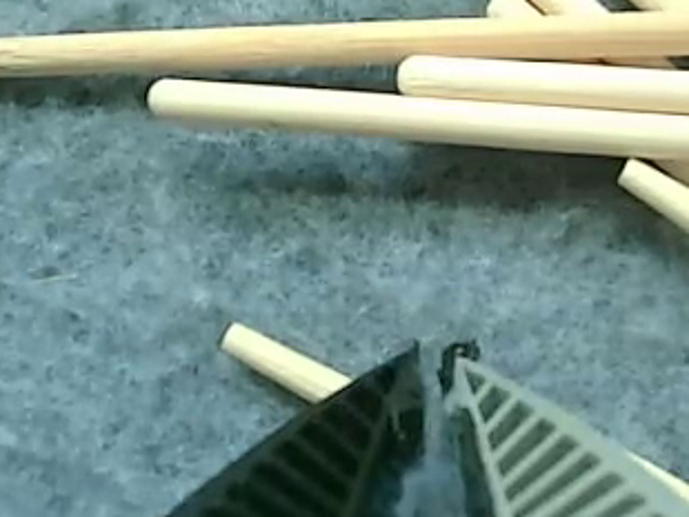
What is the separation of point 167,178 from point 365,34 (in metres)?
0.035

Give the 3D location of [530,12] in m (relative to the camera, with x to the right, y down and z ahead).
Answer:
(0.025, -0.033, 0.132)

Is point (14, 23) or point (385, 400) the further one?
point (14, 23)

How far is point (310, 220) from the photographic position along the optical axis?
14.0 centimetres

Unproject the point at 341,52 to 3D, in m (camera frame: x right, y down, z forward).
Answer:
(0.000, -0.027, 0.132)

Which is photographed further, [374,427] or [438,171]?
[438,171]

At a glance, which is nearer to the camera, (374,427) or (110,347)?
(374,427)

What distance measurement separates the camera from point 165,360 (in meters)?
0.143

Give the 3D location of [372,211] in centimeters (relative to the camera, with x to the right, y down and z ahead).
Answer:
(0.4, -0.6, 13.8)

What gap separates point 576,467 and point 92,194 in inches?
3.18

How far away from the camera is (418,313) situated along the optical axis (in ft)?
0.447

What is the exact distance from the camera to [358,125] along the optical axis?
128mm

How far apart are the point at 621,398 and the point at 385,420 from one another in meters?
0.037

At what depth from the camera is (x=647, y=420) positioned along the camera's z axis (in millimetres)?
129

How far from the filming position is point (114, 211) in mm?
146

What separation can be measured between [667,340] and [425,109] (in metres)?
0.044

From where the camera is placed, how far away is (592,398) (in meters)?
0.131

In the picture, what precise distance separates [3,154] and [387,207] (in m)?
0.056

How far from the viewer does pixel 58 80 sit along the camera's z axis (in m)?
0.148

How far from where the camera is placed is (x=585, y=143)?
123 mm

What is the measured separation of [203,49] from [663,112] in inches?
2.42
